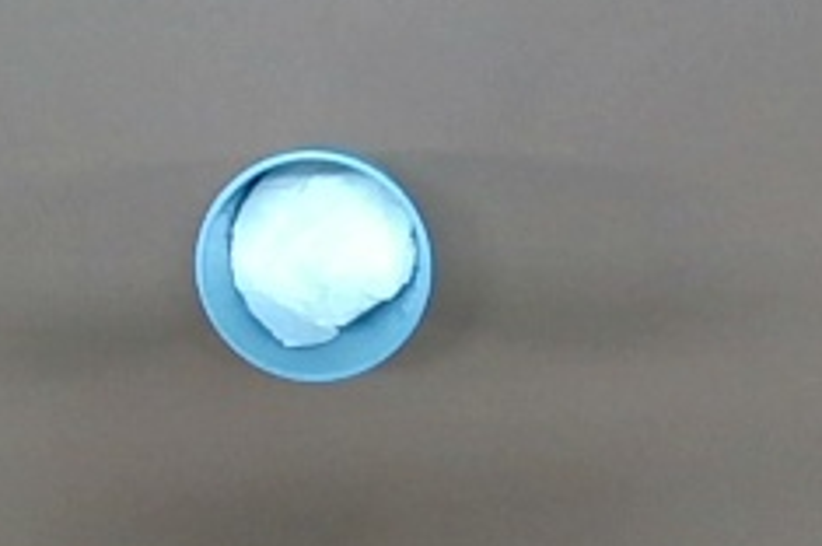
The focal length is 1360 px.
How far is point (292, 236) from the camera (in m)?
0.493
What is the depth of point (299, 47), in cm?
54.1
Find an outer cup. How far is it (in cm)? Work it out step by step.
Location: (369, 344)
Edges: (197, 264), (431, 264)
Size in pixels = 431 − 197 = 234 px
Physical size ≈ 8.4 cm
Depth = focal length × physical size ÷ size in pixels = 1360 × 8.4 ÷ 234 = 48.8 cm
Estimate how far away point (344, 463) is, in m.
0.583
